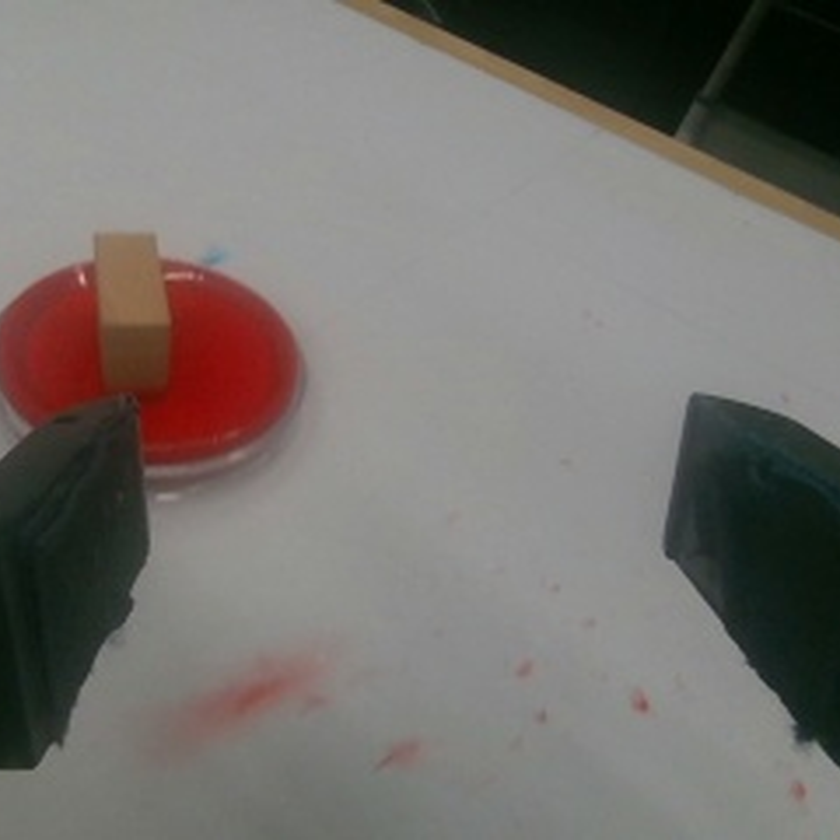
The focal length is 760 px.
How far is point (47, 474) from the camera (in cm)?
7.5
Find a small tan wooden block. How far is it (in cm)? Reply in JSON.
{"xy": [131, 309], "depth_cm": 16.8}
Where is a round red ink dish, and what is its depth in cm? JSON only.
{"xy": [222, 365], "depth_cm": 19.9}
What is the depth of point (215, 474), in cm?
18.2
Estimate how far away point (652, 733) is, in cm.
16.7
